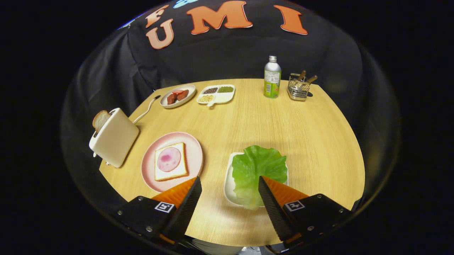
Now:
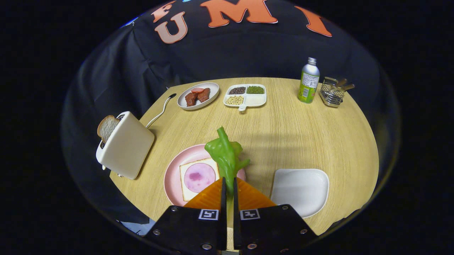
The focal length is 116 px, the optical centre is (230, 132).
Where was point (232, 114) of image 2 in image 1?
[202, 110]
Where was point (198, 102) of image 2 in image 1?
[177, 101]
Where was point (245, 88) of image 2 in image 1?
[217, 88]
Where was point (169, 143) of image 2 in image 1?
[150, 135]
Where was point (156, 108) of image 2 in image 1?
[142, 107]
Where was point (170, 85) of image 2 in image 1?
[156, 88]
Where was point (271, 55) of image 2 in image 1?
[245, 58]
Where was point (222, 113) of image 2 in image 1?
[194, 109]
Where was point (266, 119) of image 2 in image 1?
[230, 113]
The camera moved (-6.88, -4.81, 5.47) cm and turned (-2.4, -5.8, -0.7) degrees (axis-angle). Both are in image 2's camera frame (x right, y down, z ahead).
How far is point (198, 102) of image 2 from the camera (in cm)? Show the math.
In image 1: (177, 101)
Lens distortion: too large to triangulate
Depth by eye: about 46.8 cm
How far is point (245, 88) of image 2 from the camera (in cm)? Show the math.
In image 1: (217, 88)
Lens distortion: too large to triangulate
Depth by eye: about 45.1 cm
